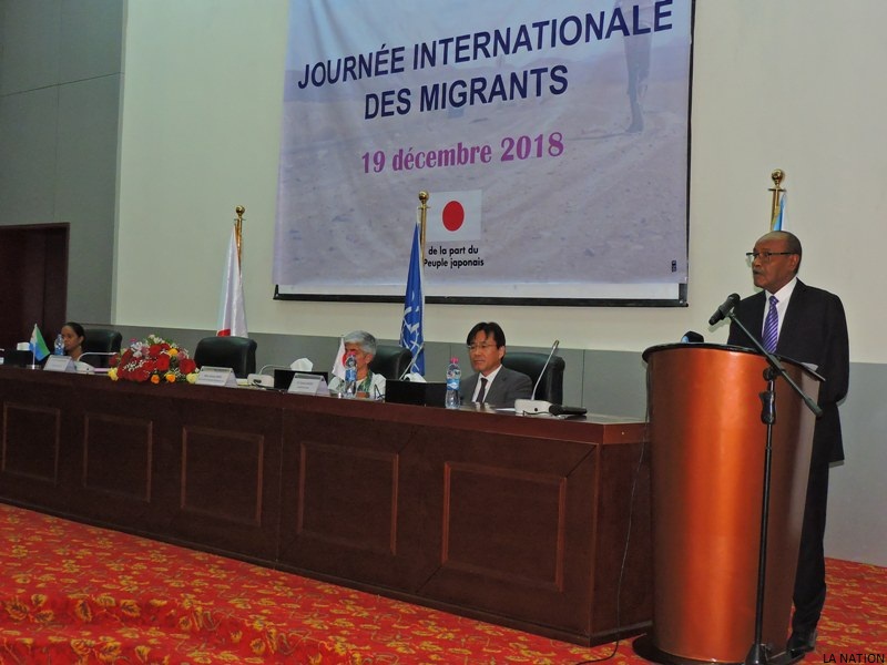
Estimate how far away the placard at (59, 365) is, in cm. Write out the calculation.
Opposite edges: (43, 366), (75, 368)
Physical span across the view ~ 20.1 cm
Span in the image = sqrt((75 - 43)**2 + (368 - 366)**2) = 32 px
Focal length ~ 1280 px
Distance from the camera = focal length * physical span / span in the image = 1280 * 20.1 / 32 = 804.0 cm
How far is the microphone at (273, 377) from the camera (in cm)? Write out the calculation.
Opposite edges: (248, 375), (292, 377)
Physical span across the view ~ 25.1 cm
Span in the image = sqrt((292 - 248)**2 + (377 - 375)**2) = 44 px
Distance from the camera = focal length * physical span / span in the image = 1280 * 25.1 / 44 = 730.2 cm
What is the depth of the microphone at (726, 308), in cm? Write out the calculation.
Opposite edges: (739, 295), (710, 326)
Physical span across the view ~ 16.6 cm
Span in the image = sqrt((739 - 710)**2 + (326 - 295)**2) = 42 px
Distance from the camera = focal length * physical span / span in the image = 1280 * 16.6 / 42 = 505.9 cm
